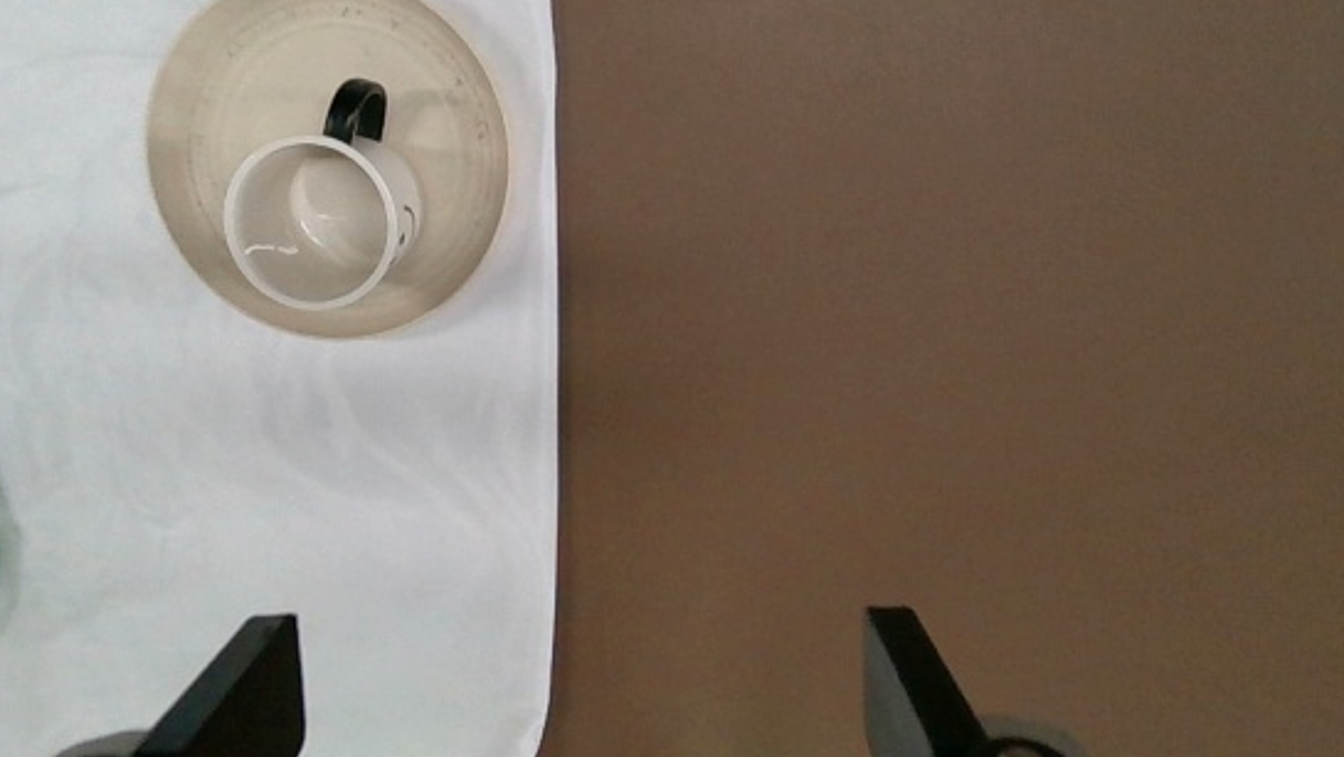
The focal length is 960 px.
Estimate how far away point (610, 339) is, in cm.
62.0
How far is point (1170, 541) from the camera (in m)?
0.629
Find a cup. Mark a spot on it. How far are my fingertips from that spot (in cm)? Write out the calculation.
Where the fingertips would meet: pixel (584, 627), depth ≈ 16.4 cm
Cup: pixel (321, 208), depth ≈ 60.6 cm
Forward = object depth - fingertip depth = 60.6 - 16.4 = 44.2 cm
Right of the fingertips ≈ -19.6 cm
Down from the fingertips ≈ -10.5 cm
Straight-line distance = √(forward² + right² + down²) = √(44.2² + (-19.6)² + (-10.5)²) = 49.5 cm
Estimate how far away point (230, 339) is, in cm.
62.6
